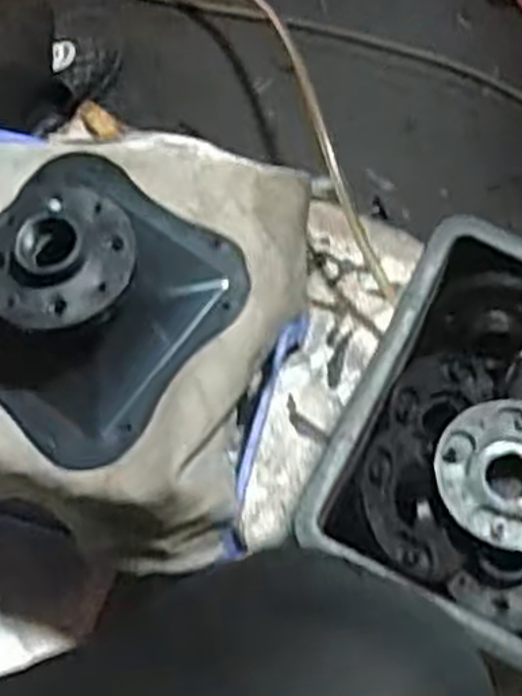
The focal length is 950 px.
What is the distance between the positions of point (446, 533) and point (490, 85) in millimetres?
540

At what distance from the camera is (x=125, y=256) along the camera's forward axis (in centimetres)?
57.9

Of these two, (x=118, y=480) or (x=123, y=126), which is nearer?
(x=118, y=480)

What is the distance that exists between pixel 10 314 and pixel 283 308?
199 mm

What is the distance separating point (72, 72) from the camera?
0.96 m

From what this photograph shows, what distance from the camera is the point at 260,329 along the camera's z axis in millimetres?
645

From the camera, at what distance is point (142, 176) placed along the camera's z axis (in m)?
0.67

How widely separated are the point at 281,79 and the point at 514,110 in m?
0.24

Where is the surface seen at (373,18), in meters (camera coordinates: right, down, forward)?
(0.133, -0.388, 1.084)

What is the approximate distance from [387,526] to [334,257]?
1.247 feet

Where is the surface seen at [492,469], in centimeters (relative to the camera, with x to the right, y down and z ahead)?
(15.5, 8.1, 64.0)

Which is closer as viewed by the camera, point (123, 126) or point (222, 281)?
point (222, 281)

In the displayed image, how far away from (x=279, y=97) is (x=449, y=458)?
492 mm

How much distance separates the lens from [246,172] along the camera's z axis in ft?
2.19

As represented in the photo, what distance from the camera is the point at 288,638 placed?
0.41m

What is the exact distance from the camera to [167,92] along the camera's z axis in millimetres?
1010

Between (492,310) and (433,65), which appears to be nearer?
(492,310)

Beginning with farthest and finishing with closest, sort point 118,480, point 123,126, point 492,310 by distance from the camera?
point 123,126 > point 492,310 > point 118,480

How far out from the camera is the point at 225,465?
0.65 metres

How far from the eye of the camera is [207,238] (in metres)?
0.65

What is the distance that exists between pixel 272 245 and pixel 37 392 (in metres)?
0.19

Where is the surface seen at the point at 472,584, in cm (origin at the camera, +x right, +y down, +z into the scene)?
(13.7, 15.2, 62.6)

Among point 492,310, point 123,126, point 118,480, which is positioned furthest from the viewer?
point 123,126
